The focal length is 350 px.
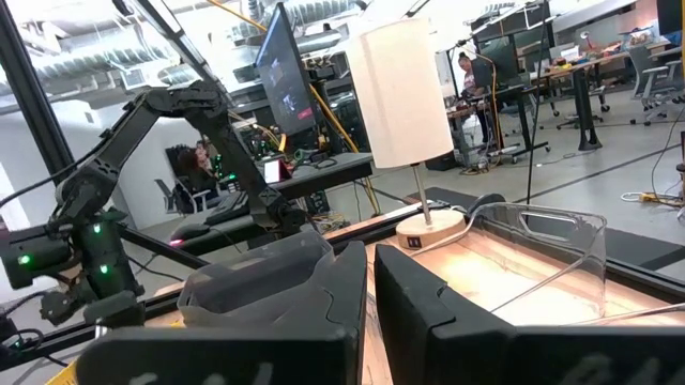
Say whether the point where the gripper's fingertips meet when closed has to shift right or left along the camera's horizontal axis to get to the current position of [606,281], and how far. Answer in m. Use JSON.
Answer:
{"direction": "right", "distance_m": 0.322}

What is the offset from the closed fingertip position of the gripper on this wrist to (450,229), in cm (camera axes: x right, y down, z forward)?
(20.4, 5.0, 56.7)

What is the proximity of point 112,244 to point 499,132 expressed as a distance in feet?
14.224

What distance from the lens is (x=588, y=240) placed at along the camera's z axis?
1.485ft

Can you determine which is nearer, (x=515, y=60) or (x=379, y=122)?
(x=379, y=122)

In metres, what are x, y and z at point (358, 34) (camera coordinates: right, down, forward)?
(0.031, -0.284, 0.616)

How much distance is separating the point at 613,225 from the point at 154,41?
4890 millimetres

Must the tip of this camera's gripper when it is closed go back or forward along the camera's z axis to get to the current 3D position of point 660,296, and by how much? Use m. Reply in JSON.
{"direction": "forward", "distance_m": 0.264}

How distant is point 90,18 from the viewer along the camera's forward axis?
3824mm

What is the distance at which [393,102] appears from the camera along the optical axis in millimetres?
630

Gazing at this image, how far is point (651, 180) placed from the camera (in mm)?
2620

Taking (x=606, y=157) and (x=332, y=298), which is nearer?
(x=332, y=298)

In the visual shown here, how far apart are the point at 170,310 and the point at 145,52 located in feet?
14.752

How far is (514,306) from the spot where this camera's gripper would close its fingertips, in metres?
0.402

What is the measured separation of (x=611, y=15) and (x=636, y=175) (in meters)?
2.729

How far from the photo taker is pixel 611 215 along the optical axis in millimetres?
2263

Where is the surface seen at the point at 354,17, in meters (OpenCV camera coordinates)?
(0.203, -2.475, 4.834)

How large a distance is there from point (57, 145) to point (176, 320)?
402 mm

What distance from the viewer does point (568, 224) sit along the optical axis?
1.589 ft

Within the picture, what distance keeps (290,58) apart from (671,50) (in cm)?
428.5

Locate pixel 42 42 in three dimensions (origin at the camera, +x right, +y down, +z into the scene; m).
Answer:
(-3.288, -1.678, 3.790)

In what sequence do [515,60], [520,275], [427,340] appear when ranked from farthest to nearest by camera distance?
[515,60]
[520,275]
[427,340]

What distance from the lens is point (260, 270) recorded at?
54.9 cm

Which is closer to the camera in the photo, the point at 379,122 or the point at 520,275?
the point at 520,275

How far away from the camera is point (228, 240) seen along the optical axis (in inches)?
41.48

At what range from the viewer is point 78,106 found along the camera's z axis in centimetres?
458.6

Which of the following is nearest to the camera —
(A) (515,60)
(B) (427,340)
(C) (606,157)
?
(B) (427,340)
